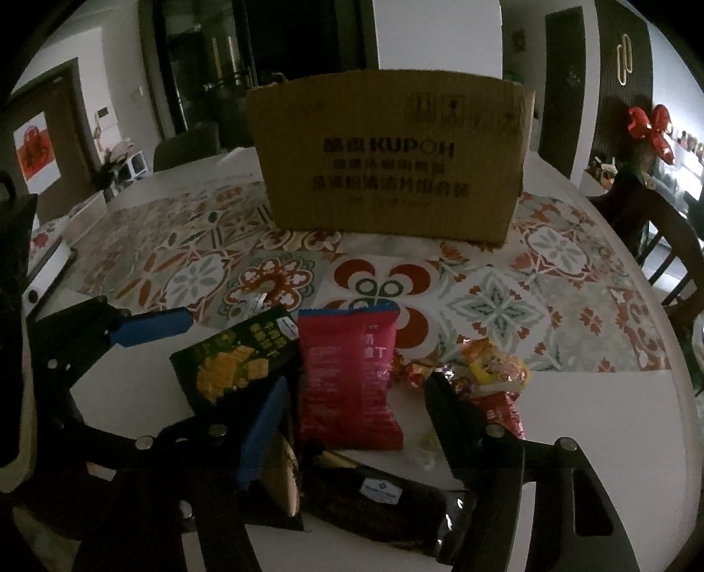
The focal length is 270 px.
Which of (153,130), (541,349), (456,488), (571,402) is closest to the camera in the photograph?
(456,488)

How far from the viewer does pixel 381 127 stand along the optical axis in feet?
0.559

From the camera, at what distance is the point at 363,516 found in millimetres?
93

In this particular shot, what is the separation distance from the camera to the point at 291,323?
168mm

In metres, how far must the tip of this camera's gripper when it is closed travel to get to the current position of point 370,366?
0.009

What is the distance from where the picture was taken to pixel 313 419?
0.122m

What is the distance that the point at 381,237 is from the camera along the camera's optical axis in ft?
0.812

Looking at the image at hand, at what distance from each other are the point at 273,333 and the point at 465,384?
11.4cm

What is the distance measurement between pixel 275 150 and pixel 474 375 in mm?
225

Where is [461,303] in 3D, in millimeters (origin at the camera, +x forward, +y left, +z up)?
(185, -76, 0)

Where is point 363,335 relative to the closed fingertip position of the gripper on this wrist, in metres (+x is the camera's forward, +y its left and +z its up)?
(0.007, -0.002, 0.020)

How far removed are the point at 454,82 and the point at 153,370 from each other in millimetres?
306

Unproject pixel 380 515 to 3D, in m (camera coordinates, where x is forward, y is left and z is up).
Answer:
(0.093, -0.011, -0.094)

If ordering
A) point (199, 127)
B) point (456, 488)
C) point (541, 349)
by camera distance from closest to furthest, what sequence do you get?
point (456, 488)
point (541, 349)
point (199, 127)

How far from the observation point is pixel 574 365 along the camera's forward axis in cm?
13.8

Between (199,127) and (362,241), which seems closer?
(362,241)

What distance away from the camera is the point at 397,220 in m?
0.232

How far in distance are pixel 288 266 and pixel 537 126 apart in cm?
357.3

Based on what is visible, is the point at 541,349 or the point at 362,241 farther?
the point at 362,241

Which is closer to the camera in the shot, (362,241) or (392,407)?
(392,407)

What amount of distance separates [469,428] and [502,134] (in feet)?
0.631

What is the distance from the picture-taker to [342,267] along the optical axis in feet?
0.731

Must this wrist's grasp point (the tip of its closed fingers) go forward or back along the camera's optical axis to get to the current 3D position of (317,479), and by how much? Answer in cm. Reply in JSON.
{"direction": "back", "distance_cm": 2.4}

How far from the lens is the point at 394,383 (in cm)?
14.6

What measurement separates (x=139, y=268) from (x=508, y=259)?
1.388ft

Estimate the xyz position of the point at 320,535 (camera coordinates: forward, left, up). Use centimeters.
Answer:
(9.4, 1.7, -11.1)

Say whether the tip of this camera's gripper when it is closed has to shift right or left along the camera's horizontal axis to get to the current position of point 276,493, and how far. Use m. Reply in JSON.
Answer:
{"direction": "left", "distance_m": 0.037}
